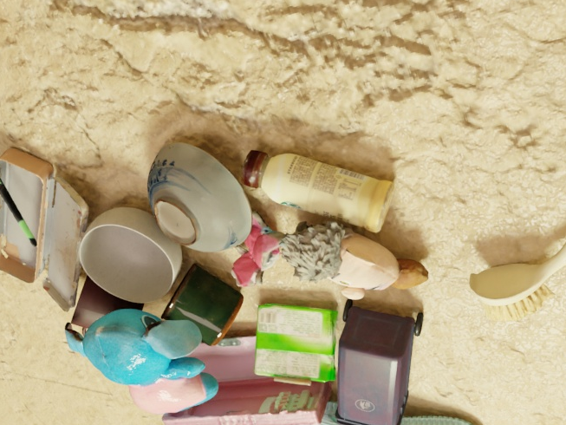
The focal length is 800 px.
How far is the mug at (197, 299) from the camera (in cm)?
105.0
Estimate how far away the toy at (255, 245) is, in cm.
97.2
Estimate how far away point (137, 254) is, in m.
1.002
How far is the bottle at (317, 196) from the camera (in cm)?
86.7
